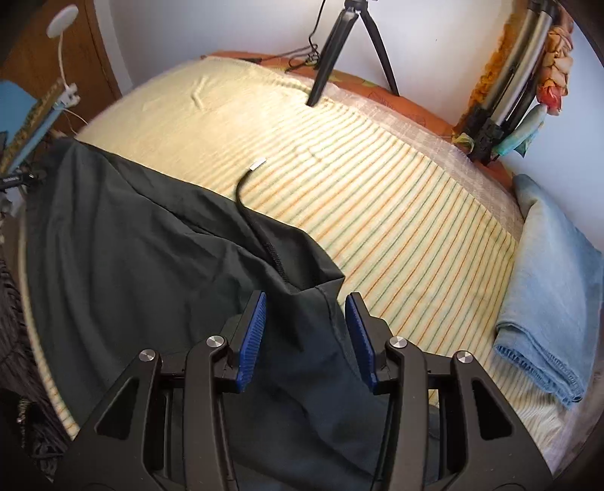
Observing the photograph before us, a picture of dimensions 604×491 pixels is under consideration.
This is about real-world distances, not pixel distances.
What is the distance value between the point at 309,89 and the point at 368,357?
0.321m

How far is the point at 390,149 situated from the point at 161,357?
0.258 metres

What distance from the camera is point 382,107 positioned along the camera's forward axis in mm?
275

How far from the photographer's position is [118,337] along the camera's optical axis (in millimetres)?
117

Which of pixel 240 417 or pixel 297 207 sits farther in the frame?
pixel 297 207

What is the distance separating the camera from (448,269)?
0.524 feet

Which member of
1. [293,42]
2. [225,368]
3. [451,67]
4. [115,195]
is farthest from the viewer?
[293,42]

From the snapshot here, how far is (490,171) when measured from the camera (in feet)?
0.775

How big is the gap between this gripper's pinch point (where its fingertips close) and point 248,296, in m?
0.037

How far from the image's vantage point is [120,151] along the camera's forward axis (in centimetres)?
22.5

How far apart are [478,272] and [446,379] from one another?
5.64 inches

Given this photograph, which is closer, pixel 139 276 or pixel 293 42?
pixel 139 276

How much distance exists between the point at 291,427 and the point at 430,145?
0.311 metres

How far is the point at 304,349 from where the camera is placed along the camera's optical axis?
0.415 feet

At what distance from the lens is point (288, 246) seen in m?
0.162

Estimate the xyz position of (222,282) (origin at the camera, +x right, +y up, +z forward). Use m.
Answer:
(-0.052, -0.029, 0.145)

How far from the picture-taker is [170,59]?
0.601 metres

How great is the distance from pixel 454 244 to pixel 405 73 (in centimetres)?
28.8

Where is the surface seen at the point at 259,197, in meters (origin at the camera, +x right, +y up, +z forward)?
(-0.036, 0.033, 0.187)

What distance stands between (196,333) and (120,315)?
0.066 meters

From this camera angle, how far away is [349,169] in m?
0.207

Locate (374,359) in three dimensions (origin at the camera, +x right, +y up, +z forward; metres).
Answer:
(0.025, -0.042, 0.070)

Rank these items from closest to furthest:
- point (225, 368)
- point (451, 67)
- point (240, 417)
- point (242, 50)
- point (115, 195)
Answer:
1. point (225, 368)
2. point (240, 417)
3. point (115, 195)
4. point (451, 67)
5. point (242, 50)

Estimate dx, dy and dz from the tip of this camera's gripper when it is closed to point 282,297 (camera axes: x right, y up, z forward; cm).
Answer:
(-1.3, 0.1, 0.8)

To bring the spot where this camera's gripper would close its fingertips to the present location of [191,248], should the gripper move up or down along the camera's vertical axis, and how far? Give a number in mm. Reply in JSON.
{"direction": "up", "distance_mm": 29}

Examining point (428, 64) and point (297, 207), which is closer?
point (297, 207)

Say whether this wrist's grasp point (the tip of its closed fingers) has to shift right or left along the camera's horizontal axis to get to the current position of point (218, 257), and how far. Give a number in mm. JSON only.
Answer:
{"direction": "left", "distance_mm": 60}
